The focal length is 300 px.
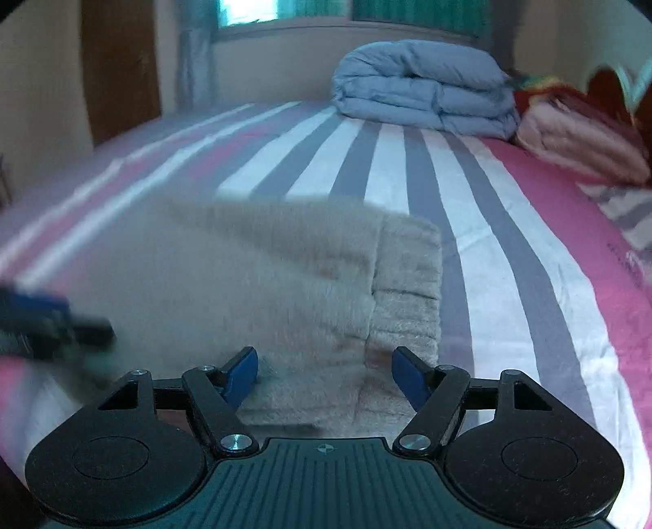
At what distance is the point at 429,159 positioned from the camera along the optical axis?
0.519 metres

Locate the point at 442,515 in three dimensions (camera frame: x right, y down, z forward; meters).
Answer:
(0.018, 0.038, 0.036)

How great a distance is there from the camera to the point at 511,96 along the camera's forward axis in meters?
0.621

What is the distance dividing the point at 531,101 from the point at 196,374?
911 mm

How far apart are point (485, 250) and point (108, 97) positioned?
2386 millimetres

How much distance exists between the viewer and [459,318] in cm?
21.7

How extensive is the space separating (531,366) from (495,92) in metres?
0.785

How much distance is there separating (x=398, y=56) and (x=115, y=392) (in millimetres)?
870

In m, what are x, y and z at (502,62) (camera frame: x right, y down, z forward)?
(0.889, -1.143, 1.098)

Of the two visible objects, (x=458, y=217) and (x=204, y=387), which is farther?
(x=458, y=217)

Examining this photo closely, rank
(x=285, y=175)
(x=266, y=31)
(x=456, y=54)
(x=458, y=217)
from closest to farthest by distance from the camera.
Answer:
(x=458, y=217), (x=285, y=175), (x=456, y=54), (x=266, y=31)

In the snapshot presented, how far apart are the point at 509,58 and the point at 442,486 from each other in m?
1.859

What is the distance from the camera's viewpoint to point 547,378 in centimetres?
17.1

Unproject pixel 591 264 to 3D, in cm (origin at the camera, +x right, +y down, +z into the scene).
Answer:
(33.6, -1.9, 28.7)

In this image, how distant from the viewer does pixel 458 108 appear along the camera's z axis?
0.672 meters

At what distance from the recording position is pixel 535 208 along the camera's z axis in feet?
1.294

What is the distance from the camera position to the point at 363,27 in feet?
3.821

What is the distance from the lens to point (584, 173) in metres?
0.594

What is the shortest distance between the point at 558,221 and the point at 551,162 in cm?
42.2

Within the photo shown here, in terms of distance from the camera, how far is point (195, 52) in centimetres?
119.3

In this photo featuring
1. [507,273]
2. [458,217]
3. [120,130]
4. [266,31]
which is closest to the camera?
[507,273]

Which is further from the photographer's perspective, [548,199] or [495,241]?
[548,199]

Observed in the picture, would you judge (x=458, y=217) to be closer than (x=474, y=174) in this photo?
Yes
